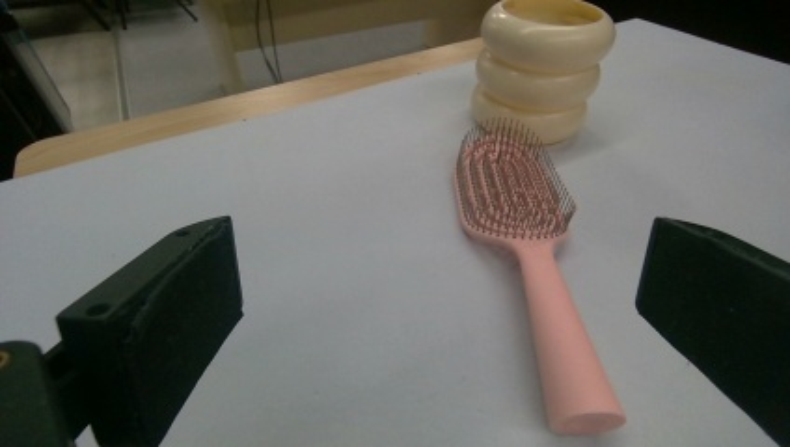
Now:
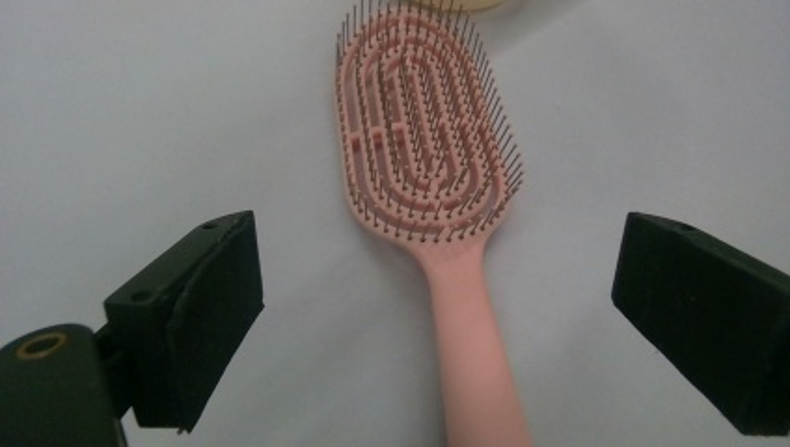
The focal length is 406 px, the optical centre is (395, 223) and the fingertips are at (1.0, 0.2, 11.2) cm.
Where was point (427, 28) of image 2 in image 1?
[513, 147]
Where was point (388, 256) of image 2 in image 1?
[489, 258]
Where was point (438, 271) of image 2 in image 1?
[524, 251]
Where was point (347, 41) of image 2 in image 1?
[464, 148]
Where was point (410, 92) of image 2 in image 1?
[502, 175]
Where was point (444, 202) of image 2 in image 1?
[525, 224]
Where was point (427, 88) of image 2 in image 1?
[512, 174]
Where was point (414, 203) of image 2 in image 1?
[506, 223]
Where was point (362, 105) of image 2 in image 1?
[472, 179]
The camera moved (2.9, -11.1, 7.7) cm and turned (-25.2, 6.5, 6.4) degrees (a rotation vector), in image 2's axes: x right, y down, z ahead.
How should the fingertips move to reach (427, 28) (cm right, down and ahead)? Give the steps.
Same point in image 1: (513, 147)
Lens distortion: small
Corrected for the turn = (513, 147) rotated by (25.2, -6.5, -6.4) degrees = (461, -78)
Parallax in y = -78 - 28 = -106 px
Pixels from centre = -78 - 223 = -301 px
Depth = (focal length × move down - pixels from centre × move ahead) / parallax = (406 × (-11.1) - (-301) × 7.7) / (-106) = (-4506.6 - (-2317.7)) / (-106) = -2188.9 / (-106) = 20.7 cm
Right of the camera = (x - centre x) × depth / focal length = (427 - 395) × 20.7 / 406 = 1.6 cm
Down from the camera = (y - centre y) × depth / focal length = (28 - 223) × 20.7 / 406 = -9.9 cm
Offset = (right, down, depth) - fingertips = (1.6, -9.9, 20.7) - (1.0, 0.2, 11.2) = (0.6, -10.1, 9.5) cm
Is that point where the fingertips would close? no
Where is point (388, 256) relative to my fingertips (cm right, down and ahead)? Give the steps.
Same point in image 1: (489, 258)
Lens distortion: small
Corrected for the turn = (489, 258) rotated by (25.2, -6.5, -6.4) degrees = (438, 65)
Parallax in y = 65 - 256 = -191 px
Pixels from centre = 65 - 223 = -158 px
Depth = (focal length × move down - pixels from centre × move ahead) / parallax = (406 × (-11.1) - (-158) × 7.7) / (-191) = (-4506.6 - (-1216.6)) / (-191) = -3290 / (-191) = 17.2 cm
Right of the camera = (x - centre x) × depth / focal length = (388 - 395) × 17.2 / 406 = -0.3 cm
Down from the camera = (y - centre y) × depth / focal length = (256 - 223) × 17.2 / 406 = 1.4 cm
Offset = (right, down, depth) - fingertips = (-0.3, 1.4, 17.2) - (1.0, 0.2, 11.2) = (-1.3, 1.2, 6.0) cm
Is that point where the fingertips would close? no
